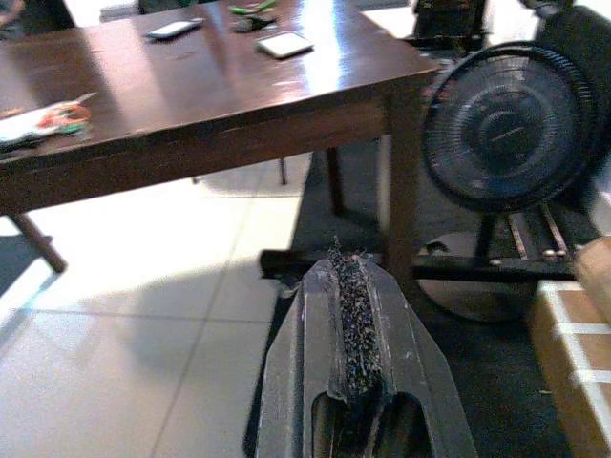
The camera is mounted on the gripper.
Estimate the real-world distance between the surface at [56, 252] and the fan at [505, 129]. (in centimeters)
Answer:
133.8 cm.
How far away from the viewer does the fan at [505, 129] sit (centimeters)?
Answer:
69.8 cm.
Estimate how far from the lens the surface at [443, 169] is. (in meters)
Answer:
0.731 m.
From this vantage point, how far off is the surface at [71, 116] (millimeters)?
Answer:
492 mm.
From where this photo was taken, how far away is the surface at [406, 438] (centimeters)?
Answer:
6.6 cm.
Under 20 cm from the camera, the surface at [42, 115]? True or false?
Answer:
False.
